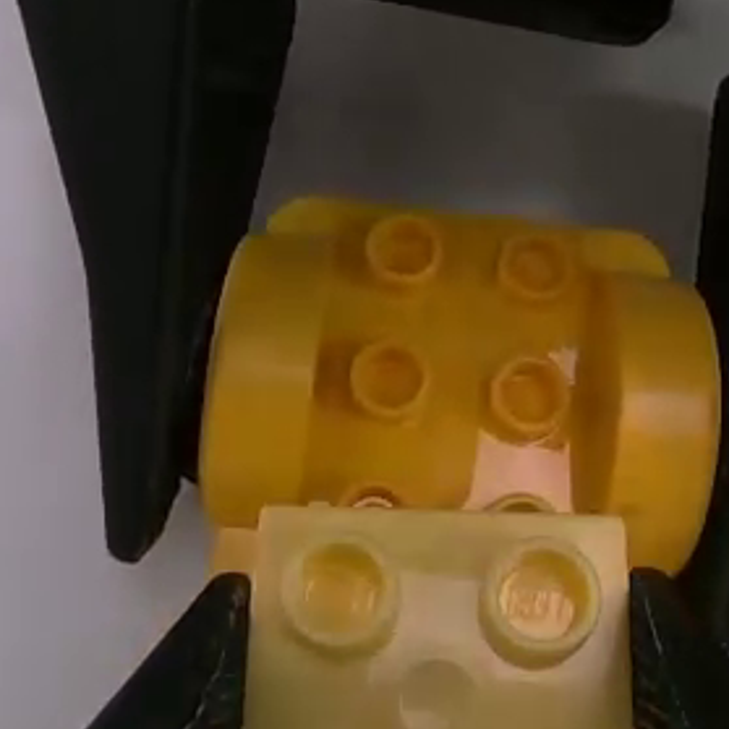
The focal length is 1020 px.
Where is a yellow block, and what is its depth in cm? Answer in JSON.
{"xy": [406, 359], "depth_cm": 10.8}
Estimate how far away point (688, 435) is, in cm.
10.2
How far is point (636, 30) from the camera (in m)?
0.134
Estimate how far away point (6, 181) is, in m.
0.146
